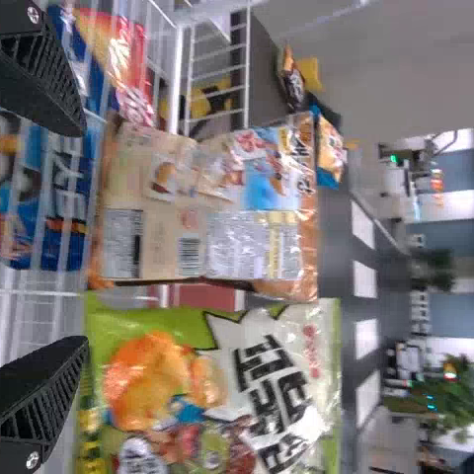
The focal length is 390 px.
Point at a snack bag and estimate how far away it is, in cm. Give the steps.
Pixel: (203, 392)
Endpoints: (93, 383), (338, 393)
Apparent size = sqrt((338 - 93)^2 + (393 - 383)^2) = 245 px
True size: about 19.9 cm
Depth = focal length * true size / apparent size = 390 * 19.9 / 245 = 31.7 cm
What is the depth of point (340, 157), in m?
1.433
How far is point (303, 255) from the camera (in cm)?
32.9
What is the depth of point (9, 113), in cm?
38.3
